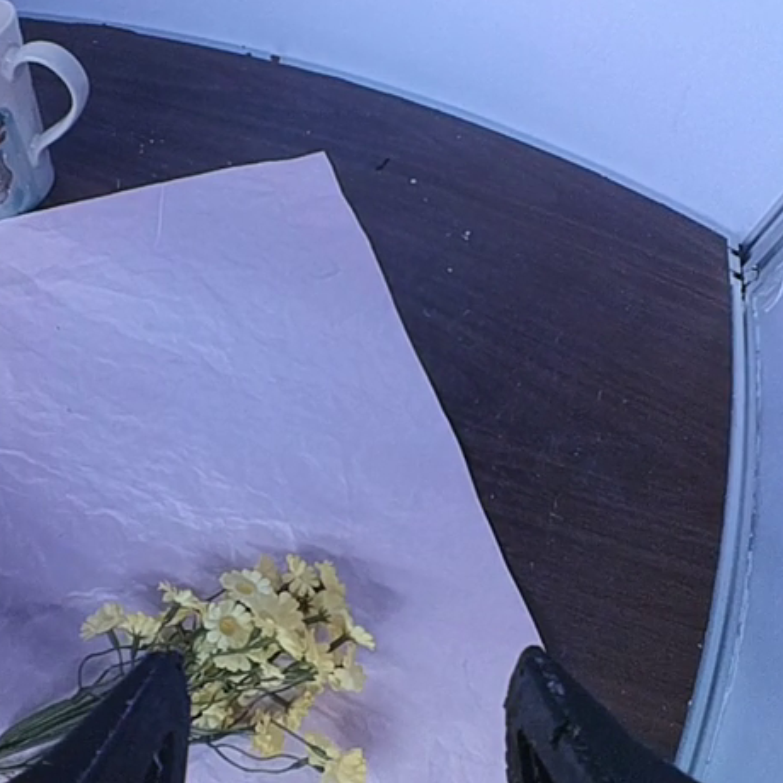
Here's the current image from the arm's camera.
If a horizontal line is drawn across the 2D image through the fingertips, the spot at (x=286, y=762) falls below it.
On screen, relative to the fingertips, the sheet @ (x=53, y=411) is higher.
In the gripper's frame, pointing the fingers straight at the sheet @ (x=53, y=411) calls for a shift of 15.8 cm left and 4.9 cm down.
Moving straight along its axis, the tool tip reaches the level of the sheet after 19.5 cm.
